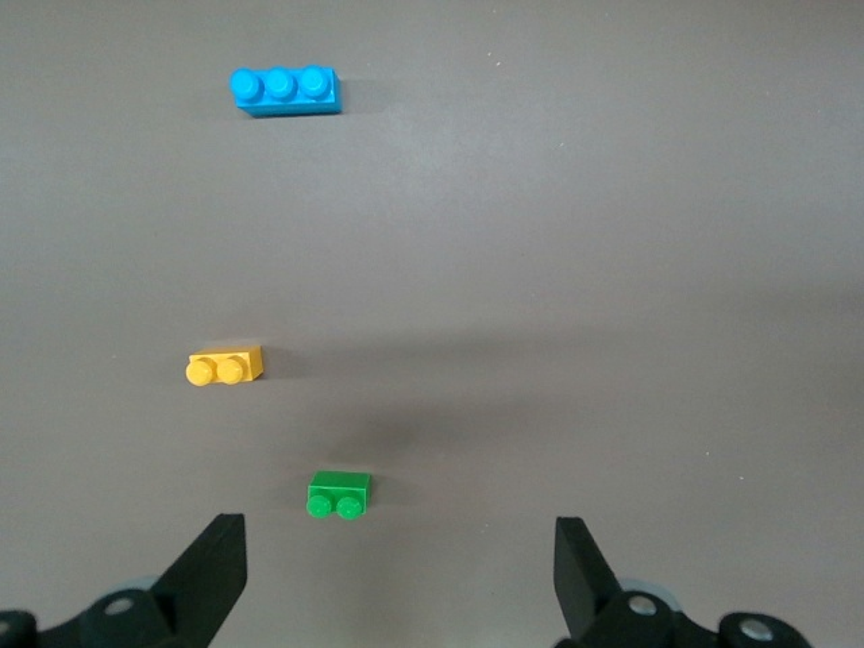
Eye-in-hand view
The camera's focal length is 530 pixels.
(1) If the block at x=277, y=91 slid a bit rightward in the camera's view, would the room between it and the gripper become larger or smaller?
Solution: Smaller.
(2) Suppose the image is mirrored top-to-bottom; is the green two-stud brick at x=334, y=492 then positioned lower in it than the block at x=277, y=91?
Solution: No.
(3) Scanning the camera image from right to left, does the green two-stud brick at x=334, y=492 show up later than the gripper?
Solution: Yes.
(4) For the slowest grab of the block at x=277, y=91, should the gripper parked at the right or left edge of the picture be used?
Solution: Right.
